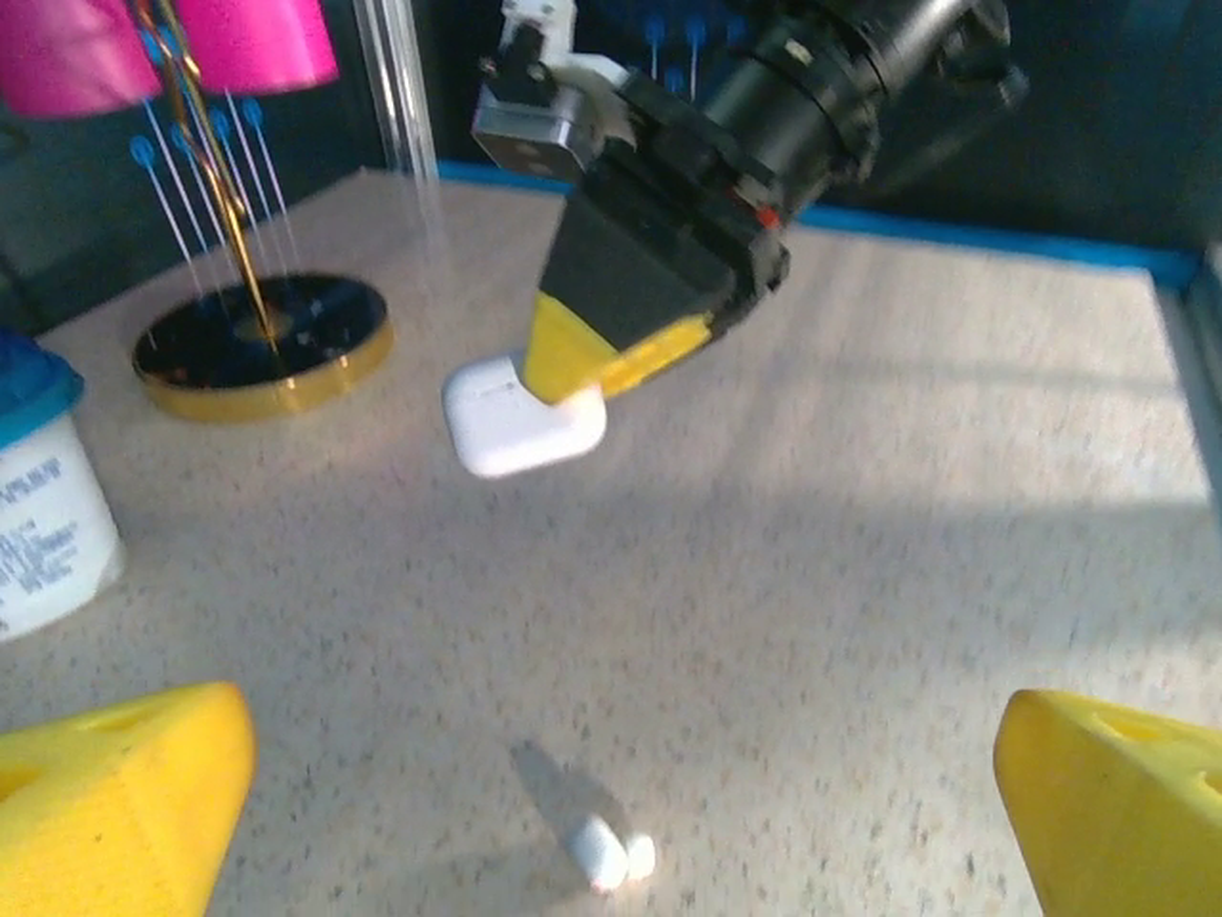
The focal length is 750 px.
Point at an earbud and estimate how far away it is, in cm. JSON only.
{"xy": [611, 853], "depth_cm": 22.4}
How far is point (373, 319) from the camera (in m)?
0.47
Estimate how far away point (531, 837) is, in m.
0.24
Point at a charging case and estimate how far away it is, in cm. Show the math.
Pixel: (512, 425)
Opposite edges: (448, 430), (600, 390)
Apparent span = √((600 - 448)² + (430 - 390)²) = 157 px
Real span ≈ 5.8 cm
Depth = focal length · real span / apparent span = 750 · 5.8 / 157 = 27.7 cm
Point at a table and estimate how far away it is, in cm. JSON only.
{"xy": [917, 574], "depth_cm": 32.1}
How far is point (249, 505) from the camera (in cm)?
36.9
